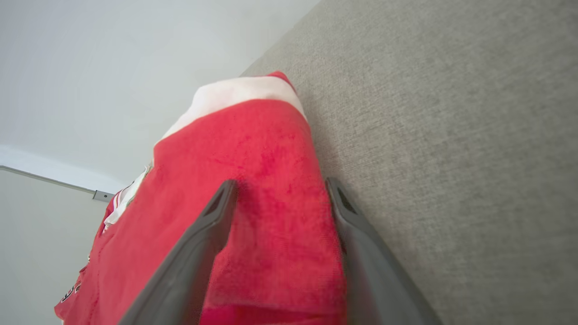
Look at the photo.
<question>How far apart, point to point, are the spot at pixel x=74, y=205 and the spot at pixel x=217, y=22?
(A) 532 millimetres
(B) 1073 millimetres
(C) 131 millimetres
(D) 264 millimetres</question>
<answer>(B) 1073 millimetres</answer>
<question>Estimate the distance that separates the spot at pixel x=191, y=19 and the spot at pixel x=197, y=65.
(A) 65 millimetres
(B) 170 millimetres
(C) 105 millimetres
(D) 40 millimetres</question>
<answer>(C) 105 millimetres</answer>
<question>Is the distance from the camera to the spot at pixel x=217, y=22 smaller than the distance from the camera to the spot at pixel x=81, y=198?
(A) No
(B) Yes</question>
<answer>(B) Yes</answer>
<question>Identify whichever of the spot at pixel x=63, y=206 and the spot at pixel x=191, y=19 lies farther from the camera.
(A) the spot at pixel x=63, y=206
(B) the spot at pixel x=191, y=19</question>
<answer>(A) the spot at pixel x=63, y=206</answer>
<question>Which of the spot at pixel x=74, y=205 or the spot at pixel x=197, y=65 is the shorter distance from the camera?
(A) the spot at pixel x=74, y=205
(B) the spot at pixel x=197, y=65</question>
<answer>(B) the spot at pixel x=197, y=65</answer>
